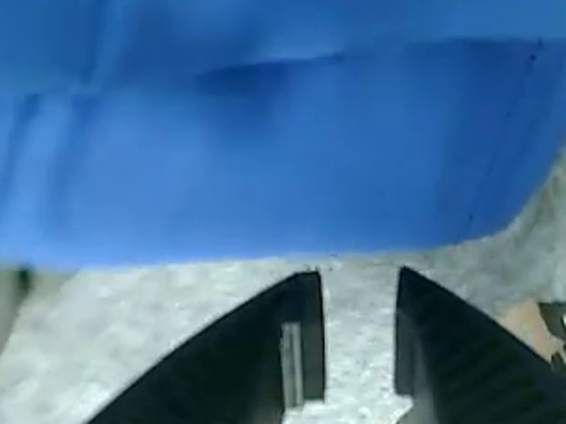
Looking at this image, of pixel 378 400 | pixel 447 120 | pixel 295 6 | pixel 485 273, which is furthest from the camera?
pixel 378 400

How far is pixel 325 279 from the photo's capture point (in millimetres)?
190

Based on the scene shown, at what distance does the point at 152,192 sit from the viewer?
0.144 metres

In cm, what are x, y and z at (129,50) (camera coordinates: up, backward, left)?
(2.4, -12.6, 2.3)

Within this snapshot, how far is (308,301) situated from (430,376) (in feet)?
0.089

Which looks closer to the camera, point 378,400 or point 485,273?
point 485,273

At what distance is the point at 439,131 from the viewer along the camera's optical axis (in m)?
0.147

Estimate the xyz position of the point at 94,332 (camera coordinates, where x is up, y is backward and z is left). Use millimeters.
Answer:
(-27, -194, 41)

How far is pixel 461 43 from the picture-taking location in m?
0.136

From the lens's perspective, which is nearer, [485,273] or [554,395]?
[554,395]

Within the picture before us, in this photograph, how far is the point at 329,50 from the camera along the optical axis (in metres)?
0.130

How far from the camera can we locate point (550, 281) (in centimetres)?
19.9

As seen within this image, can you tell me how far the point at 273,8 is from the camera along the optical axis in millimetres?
125

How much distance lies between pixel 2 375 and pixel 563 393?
0.470ft

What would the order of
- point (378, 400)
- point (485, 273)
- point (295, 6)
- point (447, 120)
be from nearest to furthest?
point (295, 6)
point (447, 120)
point (485, 273)
point (378, 400)

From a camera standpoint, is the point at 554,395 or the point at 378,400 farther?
the point at 378,400

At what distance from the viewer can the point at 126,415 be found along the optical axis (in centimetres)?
10.3

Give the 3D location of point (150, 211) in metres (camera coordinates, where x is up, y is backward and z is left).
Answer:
(0.000, -0.145, 0.022)

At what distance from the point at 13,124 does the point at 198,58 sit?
0.102 ft

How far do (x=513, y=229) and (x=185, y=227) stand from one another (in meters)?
0.078

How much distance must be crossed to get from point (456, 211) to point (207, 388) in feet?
0.232

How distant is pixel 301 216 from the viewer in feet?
0.500

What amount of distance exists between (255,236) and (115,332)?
0.189 feet
